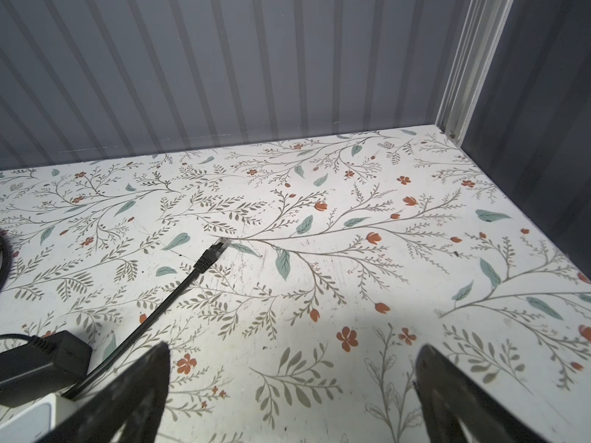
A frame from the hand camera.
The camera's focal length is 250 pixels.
**Question:** Point (540, 190) and point (539, 359): which is further from the camera?
**Answer:** point (540, 190)

**Question:** Point (478, 153) and point (331, 214): which is further from the camera?
**Answer:** point (478, 153)

**Question:** dist point (464, 45) to point (331, 214)? In cm, please. Number only.
**Answer:** 32.6

**Question:** distance camera point (464, 45)
In cm, please. Number only.
**Answer:** 36.8

